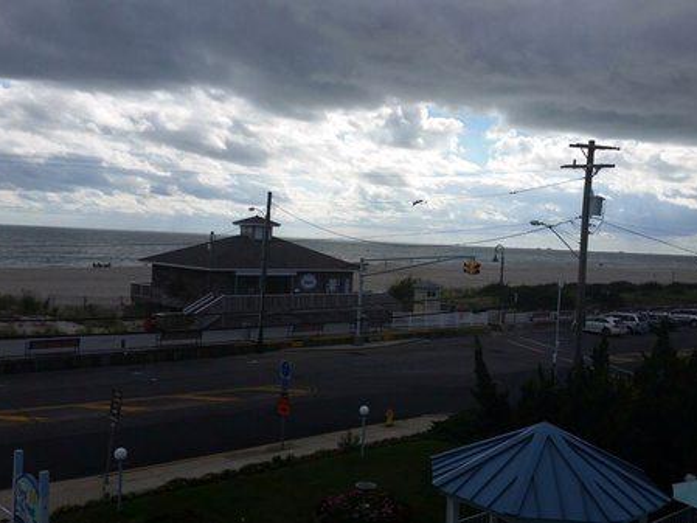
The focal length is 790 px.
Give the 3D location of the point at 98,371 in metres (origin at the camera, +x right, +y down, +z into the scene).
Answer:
(-10.47, 4.62, 33.40)

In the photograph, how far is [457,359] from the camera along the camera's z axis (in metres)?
40.4

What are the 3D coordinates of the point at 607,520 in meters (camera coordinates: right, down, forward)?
(3.03, 3.03, 9.10)

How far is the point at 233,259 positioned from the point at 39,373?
56.9ft

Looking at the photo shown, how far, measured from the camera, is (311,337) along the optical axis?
149ft

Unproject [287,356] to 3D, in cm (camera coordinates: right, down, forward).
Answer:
(-304, 477, 3976)

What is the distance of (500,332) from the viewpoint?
176 feet

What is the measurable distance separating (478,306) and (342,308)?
2117cm

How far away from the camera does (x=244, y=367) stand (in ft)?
117

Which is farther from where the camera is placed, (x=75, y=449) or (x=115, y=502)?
(x=75, y=449)

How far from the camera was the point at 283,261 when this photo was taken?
166 feet

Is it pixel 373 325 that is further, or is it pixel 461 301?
pixel 461 301

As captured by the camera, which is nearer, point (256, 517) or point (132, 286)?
point (256, 517)

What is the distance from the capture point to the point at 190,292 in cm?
4813

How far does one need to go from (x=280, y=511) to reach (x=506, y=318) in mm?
42827

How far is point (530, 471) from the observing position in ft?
31.8

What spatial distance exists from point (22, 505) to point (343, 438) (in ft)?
36.7

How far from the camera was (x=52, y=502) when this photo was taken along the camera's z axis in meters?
16.3

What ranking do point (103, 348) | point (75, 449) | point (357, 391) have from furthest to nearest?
point (103, 348) > point (357, 391) > point (75, 449)

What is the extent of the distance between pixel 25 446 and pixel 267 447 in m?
6.20

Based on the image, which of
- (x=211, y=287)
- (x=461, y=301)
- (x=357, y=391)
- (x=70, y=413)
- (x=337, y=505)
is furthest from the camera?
(x=461, y=301)

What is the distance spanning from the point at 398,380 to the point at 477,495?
2366 cm

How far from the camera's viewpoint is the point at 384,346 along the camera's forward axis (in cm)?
4505
